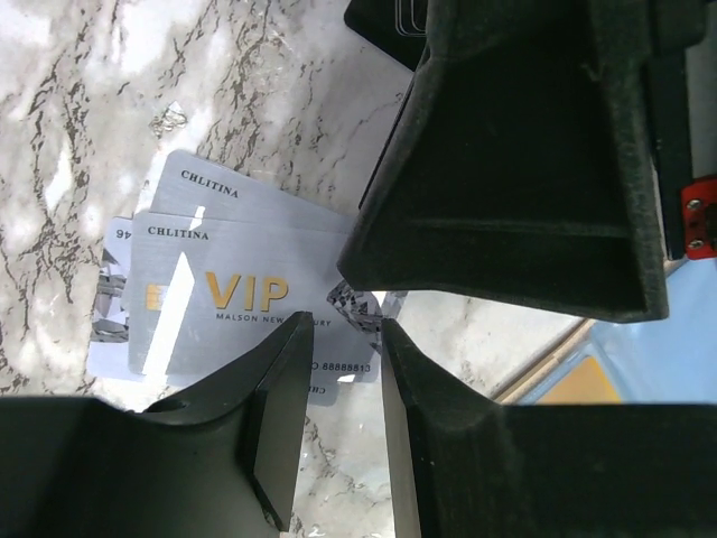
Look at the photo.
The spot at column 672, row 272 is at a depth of 0.176 meters.
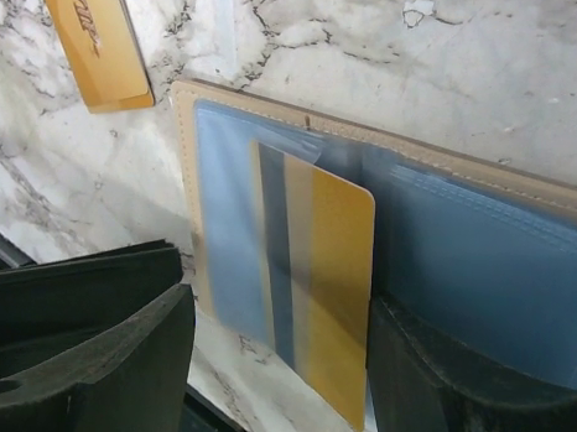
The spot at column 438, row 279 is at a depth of 0.126 meters.
